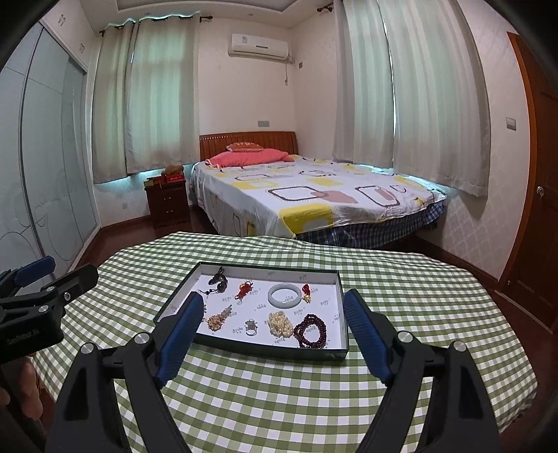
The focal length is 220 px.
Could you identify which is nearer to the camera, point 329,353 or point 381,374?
point 381,374

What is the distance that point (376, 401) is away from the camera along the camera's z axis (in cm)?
20.9

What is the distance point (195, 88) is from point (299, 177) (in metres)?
1.853

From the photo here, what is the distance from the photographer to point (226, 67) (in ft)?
6.891

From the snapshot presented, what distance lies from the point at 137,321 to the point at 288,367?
31.3 cm

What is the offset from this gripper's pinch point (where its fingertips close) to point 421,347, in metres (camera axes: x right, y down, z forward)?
(0.061, 0.009, -0.065)

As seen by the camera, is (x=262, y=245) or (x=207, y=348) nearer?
(x=207, y=348)

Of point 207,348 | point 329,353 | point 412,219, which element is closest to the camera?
point 329,353

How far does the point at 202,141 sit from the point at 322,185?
74.45 inches

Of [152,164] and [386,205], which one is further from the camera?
[152,164]

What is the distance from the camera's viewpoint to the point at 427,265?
514 millimetres

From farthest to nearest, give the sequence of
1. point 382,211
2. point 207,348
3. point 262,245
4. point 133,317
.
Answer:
1. point 382,211
2. point 262,245
3. point 133,317
4. point 207,348

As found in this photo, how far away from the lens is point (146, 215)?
2.377m

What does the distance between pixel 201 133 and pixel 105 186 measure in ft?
4.524

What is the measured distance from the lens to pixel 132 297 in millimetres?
424

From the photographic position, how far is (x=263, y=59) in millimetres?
2233

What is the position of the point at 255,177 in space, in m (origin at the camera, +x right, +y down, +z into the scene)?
(-0.109, -0.404, 1.367)

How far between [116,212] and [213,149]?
1474 mm

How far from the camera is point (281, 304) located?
0.412m

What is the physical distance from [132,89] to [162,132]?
720 millimetres

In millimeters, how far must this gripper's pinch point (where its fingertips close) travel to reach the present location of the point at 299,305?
303

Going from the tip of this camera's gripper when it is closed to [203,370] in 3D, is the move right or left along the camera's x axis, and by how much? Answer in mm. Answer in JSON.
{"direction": "left", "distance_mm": 108}

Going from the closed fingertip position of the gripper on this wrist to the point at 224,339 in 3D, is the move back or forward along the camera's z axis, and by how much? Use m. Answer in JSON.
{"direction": "forward", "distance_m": 0.169}

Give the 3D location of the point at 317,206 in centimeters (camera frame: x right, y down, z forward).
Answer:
(17.0, -12.2, 77.6)

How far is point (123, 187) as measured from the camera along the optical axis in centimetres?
209.7

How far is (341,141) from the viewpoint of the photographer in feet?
6.735

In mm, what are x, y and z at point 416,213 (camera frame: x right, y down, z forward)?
(899, -161, 1098)
